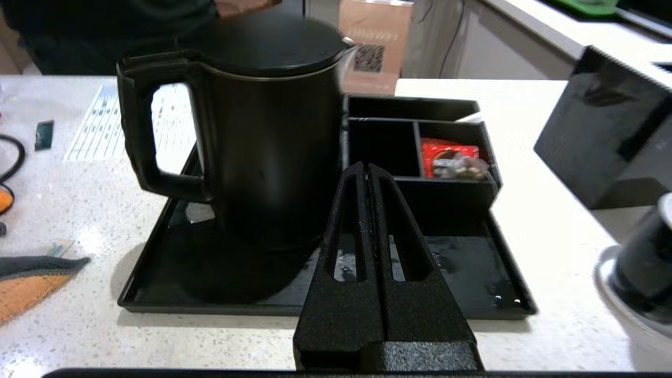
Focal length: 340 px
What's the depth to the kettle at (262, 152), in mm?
273 millimetres.

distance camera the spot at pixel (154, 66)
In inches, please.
9.2 inches.

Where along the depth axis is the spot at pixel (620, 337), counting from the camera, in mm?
306 millimetres.

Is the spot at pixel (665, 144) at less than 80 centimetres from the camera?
Yes.

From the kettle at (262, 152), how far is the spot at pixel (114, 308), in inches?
7.5 inches.

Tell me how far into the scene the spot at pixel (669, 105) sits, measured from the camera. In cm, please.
32.7 centimetres.

